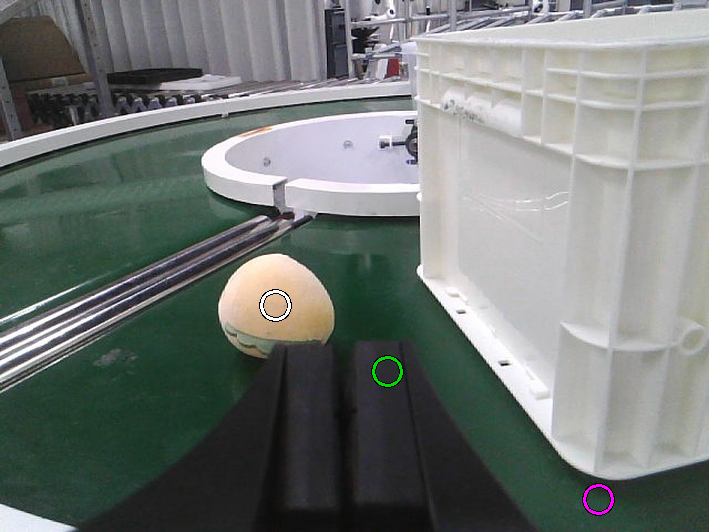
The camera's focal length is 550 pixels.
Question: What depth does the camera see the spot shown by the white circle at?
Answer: Approximately 38.9 cm

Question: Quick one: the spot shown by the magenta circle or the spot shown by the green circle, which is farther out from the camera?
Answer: The spot shown by the magenta circle

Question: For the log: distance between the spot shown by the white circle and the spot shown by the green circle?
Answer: Approximately 29.5 cm

